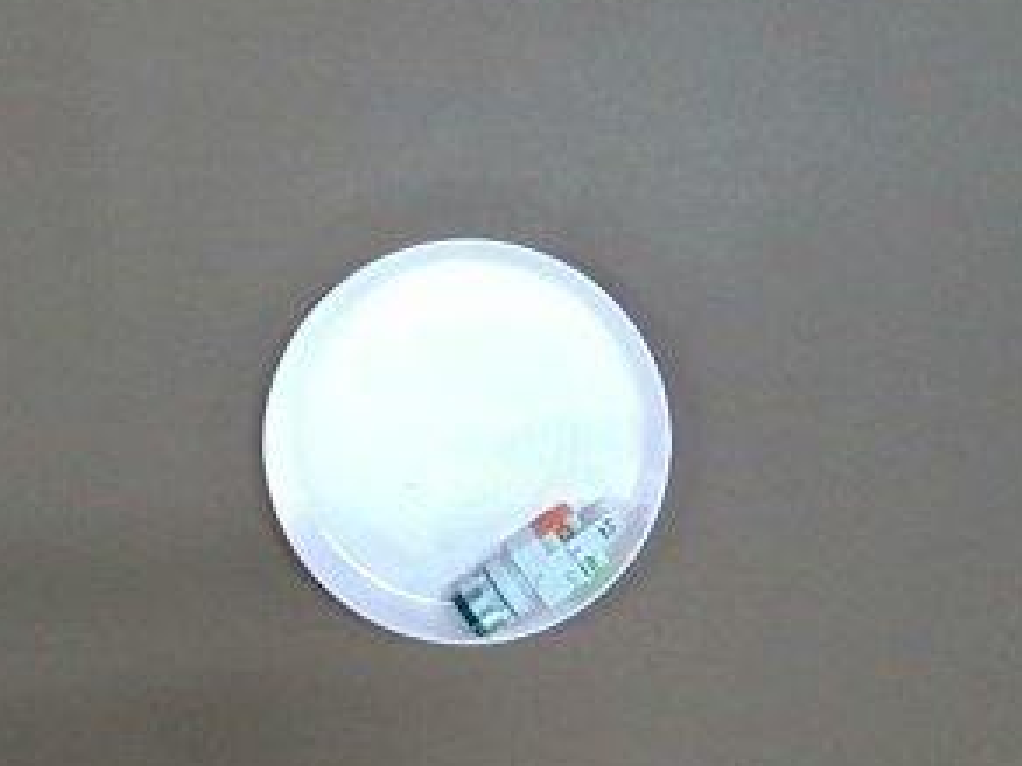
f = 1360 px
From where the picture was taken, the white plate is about 63 cm away.
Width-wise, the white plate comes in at 19 cm.
